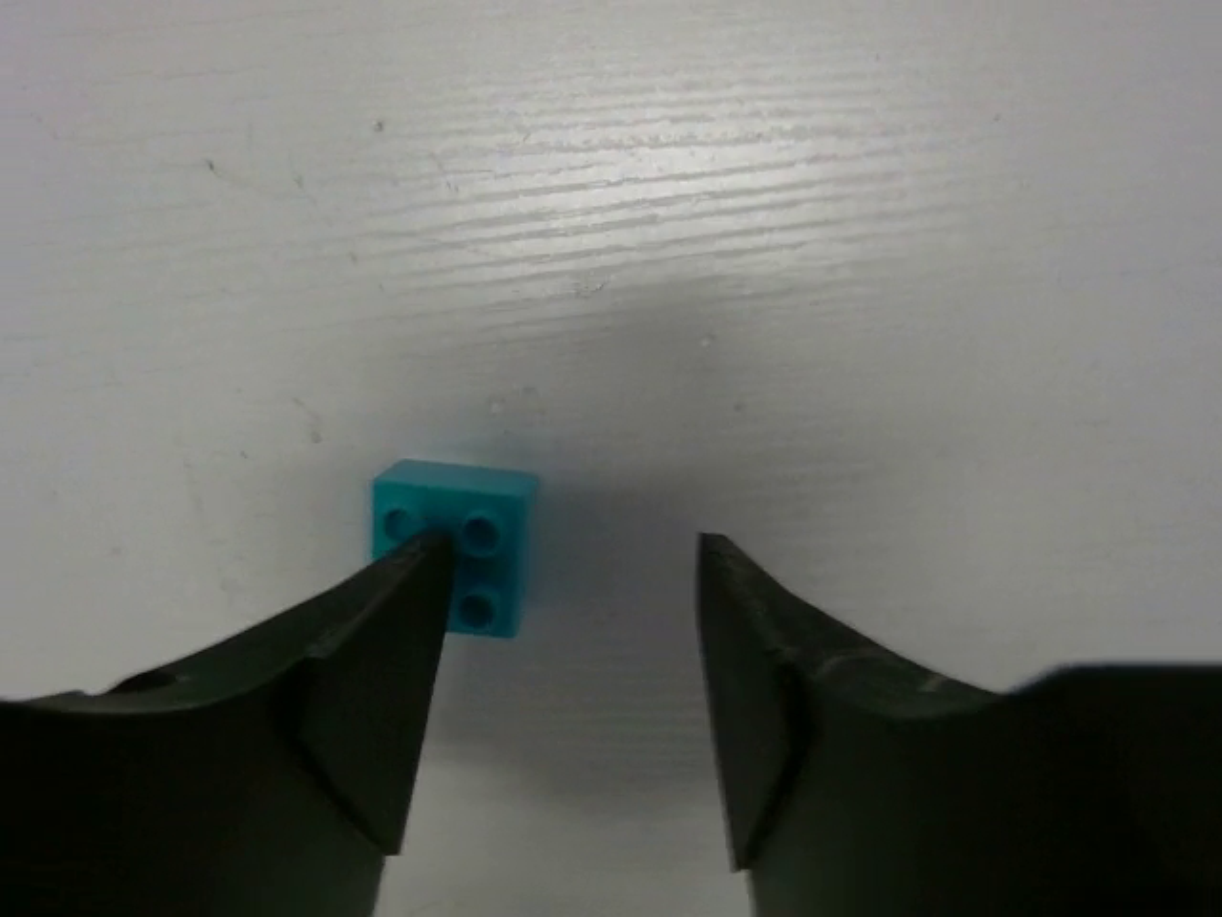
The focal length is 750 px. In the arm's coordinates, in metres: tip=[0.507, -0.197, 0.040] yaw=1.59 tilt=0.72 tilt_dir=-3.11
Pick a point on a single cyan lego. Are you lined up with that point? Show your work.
Single cyan lego: at (499, 570)
Where the gripper would land, going straight down: (574, 527)
Gap right in the picture: about -0.014 m
Gap up in the picture: about -0.005 m
Picture right, in the arm's axes = (cos(yaw), sin(yaw)) = (cos(1.59), sin(1.59)) = (-0.019, 1.000)
Picture up, in the arm's axes = (-sin(yaw), cos(yaw)) = (-1.000, -0.019)
Move = gap right * picture right + gap up * picture up = -0.014 * (-0.019, 1.000) + (-0.005) * (-1.000, -0.019) = (0.005, -0.014) m
Target = tip + move = (0.507, -0.197) + (0.005, -0.014) = (0.512, -0.211) m
Length of the move = sqrt(0.005^2 + (-0.014)^2) = 0.015 m
Lined up (within 0.02 m)? 0.015 < 0.02, so yes
